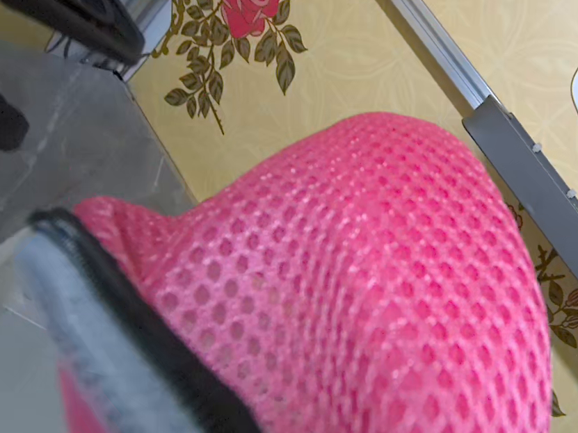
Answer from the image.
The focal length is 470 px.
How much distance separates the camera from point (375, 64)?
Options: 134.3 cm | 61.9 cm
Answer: 61.9 cm
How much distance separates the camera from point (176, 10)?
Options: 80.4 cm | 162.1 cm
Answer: 80.4 cm
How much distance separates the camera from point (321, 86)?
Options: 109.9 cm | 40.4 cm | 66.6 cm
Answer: 66.6 cm
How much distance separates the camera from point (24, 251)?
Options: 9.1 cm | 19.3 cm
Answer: 9.1 cm
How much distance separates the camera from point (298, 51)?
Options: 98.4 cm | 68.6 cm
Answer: 68.6 cm
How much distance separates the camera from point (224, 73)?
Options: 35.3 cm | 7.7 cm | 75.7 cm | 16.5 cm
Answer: 75.7 cm
